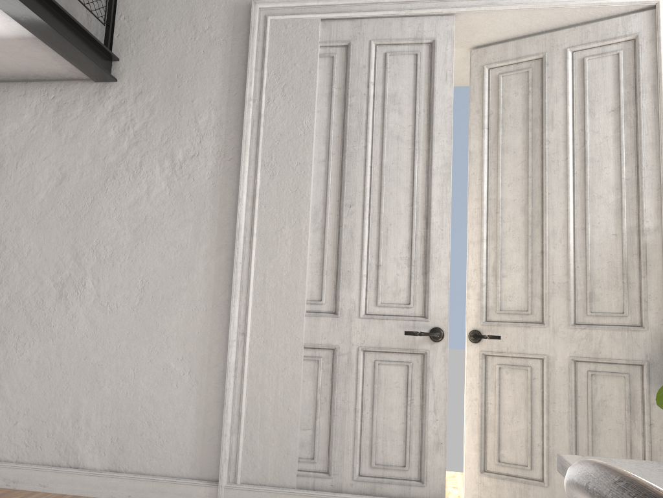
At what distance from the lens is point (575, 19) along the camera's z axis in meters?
3.32

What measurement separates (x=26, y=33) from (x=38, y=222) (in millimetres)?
1101

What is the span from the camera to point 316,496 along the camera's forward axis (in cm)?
301

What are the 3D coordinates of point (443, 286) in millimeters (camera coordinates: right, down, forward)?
(606, 175, 3113)

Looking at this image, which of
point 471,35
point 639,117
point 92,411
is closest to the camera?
point 639,117

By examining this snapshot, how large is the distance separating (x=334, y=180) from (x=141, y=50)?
1.49 metres

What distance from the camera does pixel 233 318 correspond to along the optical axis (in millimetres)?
3211

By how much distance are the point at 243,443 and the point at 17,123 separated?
245cm

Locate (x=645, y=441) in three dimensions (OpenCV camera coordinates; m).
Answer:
(1.58, 0.95, 2.89)

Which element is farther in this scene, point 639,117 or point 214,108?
point 214,108

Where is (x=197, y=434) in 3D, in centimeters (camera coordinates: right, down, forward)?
(-74, 100, 319)

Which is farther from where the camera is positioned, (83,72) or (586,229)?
(83,72)

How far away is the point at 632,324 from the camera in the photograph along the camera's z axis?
300 cm

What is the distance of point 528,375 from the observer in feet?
10.6

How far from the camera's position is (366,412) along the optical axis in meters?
3.10

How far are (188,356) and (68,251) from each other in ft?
3.27

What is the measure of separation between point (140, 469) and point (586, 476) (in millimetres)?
3318

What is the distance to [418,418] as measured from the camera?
10.0ft

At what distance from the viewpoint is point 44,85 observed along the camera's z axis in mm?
3651

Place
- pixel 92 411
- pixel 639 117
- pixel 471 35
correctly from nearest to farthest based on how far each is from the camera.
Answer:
pixel 639 117 < pixel 92 411 < pixel 471 35

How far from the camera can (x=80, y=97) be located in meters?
3.60

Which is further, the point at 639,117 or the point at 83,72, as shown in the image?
the point at 83,72

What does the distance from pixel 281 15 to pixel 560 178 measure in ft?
6.23
